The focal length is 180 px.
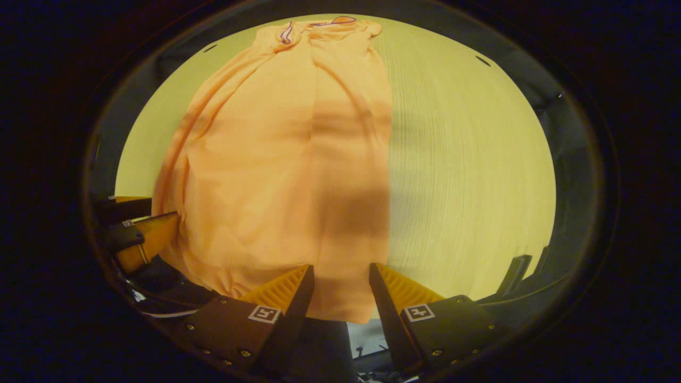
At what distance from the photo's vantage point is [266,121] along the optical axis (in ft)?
0.408

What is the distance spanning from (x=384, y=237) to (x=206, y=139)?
196mm

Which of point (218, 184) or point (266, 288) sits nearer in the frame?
point (266, 288)

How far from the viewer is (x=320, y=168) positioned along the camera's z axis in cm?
12.6

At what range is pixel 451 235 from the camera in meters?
0.128

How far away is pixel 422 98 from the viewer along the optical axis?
0.445ft

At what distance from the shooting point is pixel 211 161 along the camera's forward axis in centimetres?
12.1

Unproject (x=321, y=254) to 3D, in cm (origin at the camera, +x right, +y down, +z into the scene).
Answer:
(-1.5, 5.2, 12.6)

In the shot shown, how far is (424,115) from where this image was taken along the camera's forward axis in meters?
0.134

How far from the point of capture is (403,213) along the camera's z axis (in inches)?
5.05

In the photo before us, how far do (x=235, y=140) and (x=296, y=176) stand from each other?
0.235 feet

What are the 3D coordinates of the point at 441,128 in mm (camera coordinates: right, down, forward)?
(97, -74, 133)

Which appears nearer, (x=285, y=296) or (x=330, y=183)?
(x=285, y=296)

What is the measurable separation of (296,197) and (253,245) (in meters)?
0.059

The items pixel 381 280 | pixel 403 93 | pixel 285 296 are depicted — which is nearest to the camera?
pixel 285 296

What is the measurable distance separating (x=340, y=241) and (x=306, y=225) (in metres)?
0.030

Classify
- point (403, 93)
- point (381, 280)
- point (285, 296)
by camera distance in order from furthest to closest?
1. point (403, 93)
2. point (381, 280)
3. point (285, 296)

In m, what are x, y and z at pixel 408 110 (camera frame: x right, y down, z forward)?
(0.063, -0.091, 0.134)

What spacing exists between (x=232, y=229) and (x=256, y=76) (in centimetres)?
18.1

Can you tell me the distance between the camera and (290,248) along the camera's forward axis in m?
0.124

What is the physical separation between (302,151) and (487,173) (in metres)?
0.188

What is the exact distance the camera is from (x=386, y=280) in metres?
0.103

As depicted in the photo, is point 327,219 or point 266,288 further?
point 327,219
